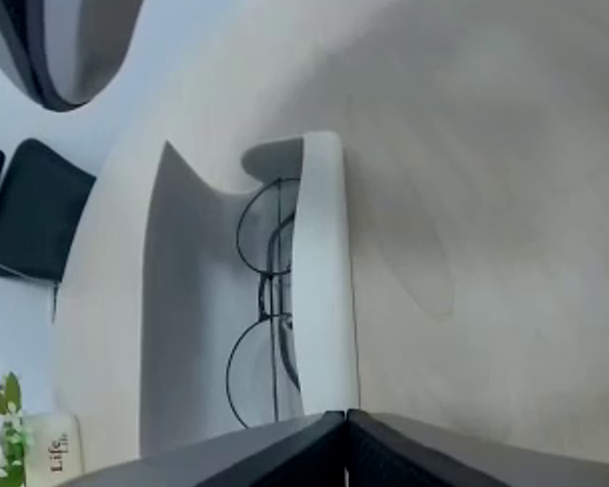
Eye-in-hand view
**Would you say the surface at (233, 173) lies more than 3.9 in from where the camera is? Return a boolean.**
True

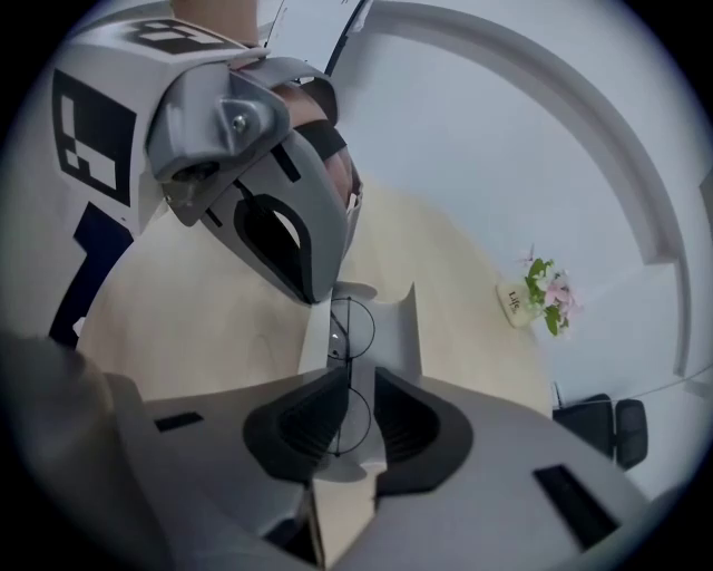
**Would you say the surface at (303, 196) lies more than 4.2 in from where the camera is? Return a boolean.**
False

